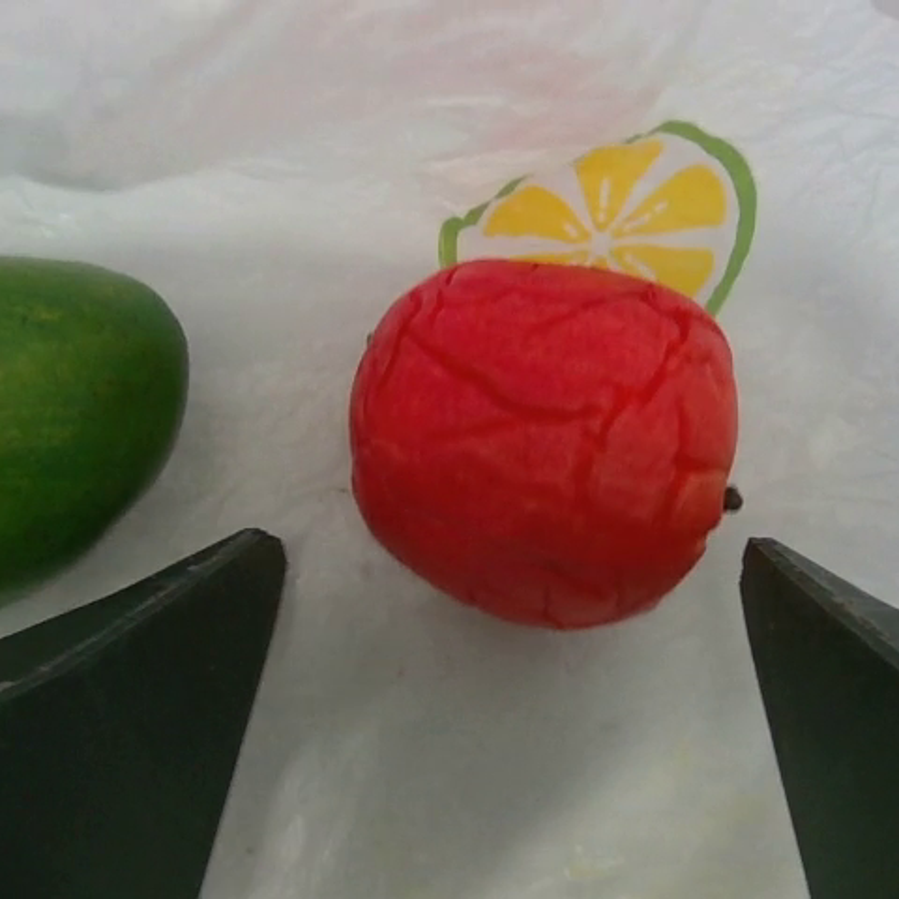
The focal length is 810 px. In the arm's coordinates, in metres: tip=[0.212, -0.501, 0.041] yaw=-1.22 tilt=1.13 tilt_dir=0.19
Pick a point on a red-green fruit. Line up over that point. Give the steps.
Red-green fruit: at (547, 394)
Where the gripper would land: (507, 551)
Error right in the picture: about -0.004 m
Error up in the picture: about 0.020 m
Picture right, in the arm's axes = (cos(yaw), sin(yaw)) = (cos(-1.22), sin(-1.22)) = (0.344, -0.939)
Picture up, in the arm's axes = (-sin(yaw), cos(yaw)) = (0.939, 0.344)
Move = error right * picture right + error up * picture up = -0.004 * (0.344, -0.939) + 0.020 * (0.939, 0.344) = (0.017, 0.011) m
Goal = tip + move = (0.212, -0.501) + (0.017, 0.011) = (0.229, -0.490) m
Length of the move = sqrt(0.017^2 + 0.011^2) = 0.02025 m
Lined up before moving (within 0.02 m)? 0.02025 >= 0.02, so no
